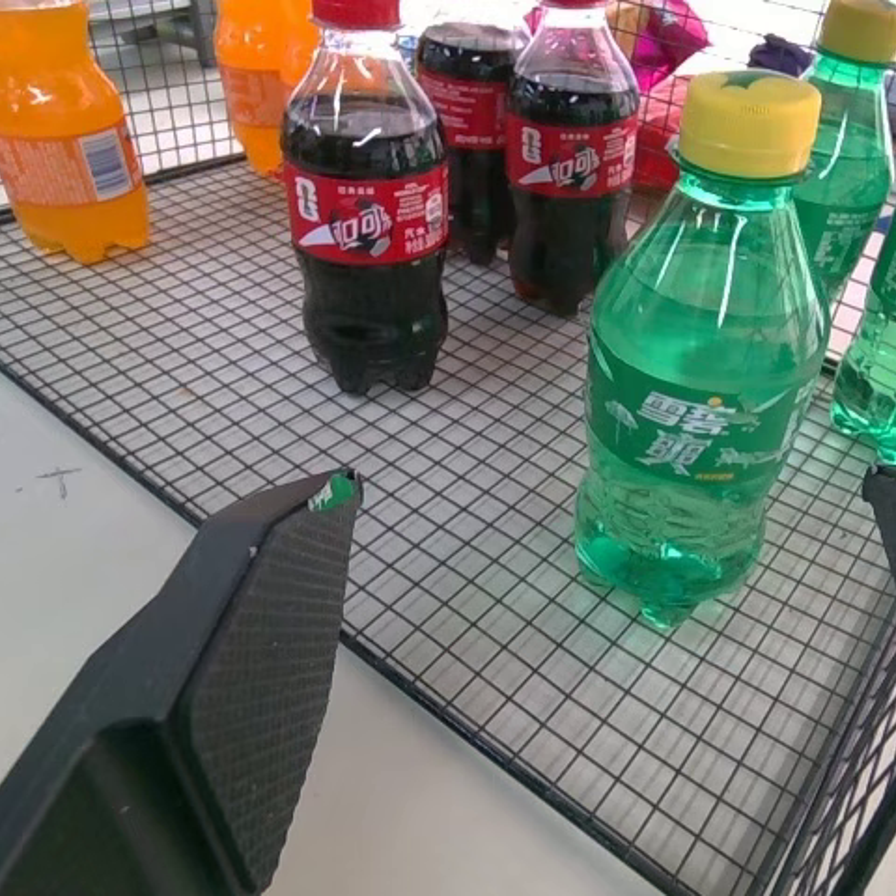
1. width check, the green bottle vs 10 cm: is it wider
Write 1 for yes and 0 for no.
0
2. Report the longest visible dimension of the green bottle. Answer in cm.
15.7 cm.
